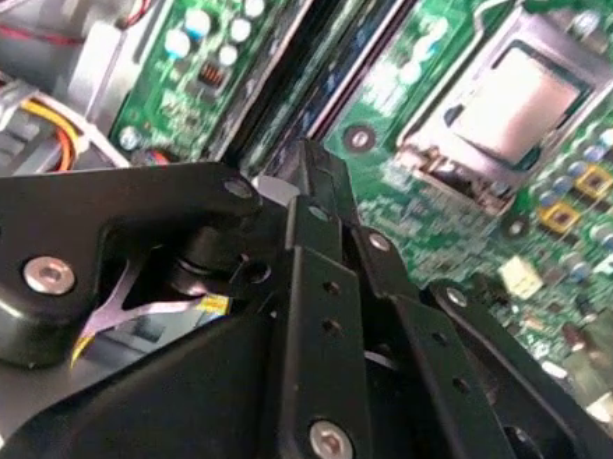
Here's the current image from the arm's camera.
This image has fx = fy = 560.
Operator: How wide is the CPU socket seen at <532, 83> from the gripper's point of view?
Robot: approx. 6.7cm
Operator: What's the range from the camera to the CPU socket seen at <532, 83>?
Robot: approx. 18.4cm
